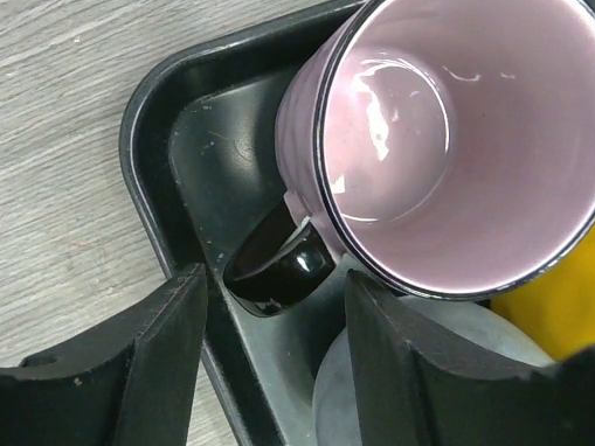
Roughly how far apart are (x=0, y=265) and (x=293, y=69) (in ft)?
0.474

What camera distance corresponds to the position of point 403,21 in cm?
14.2

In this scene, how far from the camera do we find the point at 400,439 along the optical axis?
8.1 centimetres

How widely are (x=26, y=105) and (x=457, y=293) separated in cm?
16.9

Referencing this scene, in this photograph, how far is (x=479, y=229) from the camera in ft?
0.502

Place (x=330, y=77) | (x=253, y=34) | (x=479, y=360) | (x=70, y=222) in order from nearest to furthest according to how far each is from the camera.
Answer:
1. (x=479, y=360)
2. (x=330, y=77)
3. (x=253, y=34)
4. (x=70, y=222)

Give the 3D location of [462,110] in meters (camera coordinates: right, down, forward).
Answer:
(0.062, -0.042, 0.173)

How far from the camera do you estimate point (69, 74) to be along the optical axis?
0.174 metres

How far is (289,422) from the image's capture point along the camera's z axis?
0.713ft

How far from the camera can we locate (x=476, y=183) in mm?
166

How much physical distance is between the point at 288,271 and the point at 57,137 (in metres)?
0.114

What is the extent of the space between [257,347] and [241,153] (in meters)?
0.088

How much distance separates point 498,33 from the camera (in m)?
0.136

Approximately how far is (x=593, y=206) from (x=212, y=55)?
0.129 meters

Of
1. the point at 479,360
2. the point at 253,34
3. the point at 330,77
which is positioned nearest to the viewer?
the point at 479,360

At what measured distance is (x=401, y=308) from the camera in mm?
107

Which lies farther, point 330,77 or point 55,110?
point 55,110

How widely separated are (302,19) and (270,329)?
0.428 feet

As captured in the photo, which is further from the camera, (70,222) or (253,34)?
(70,222)

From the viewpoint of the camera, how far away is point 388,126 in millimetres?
181

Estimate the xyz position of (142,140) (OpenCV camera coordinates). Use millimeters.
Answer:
(-57, -30, 164)

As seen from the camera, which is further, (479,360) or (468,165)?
(468,165)

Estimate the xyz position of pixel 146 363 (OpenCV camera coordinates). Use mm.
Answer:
(-28, 26, 83)
